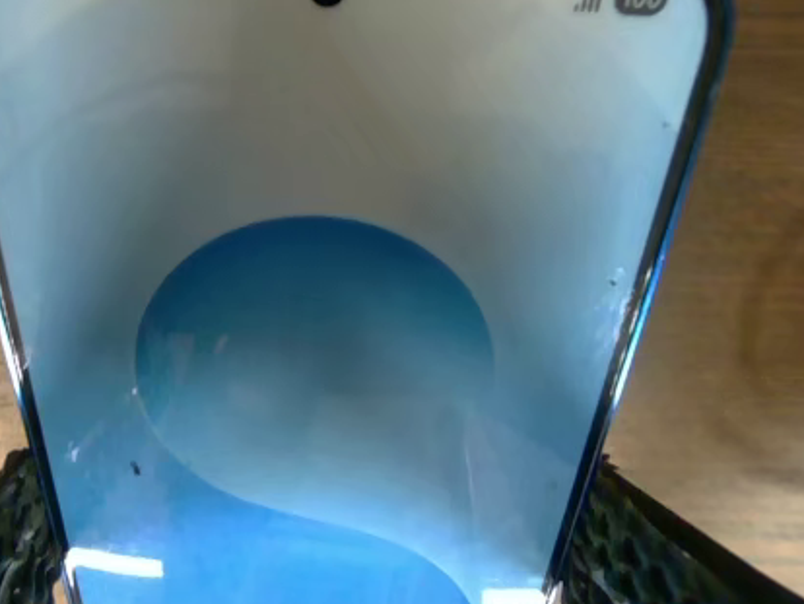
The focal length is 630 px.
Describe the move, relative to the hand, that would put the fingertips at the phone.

right by 2 mm, up by 56 mm, back by 4 mm

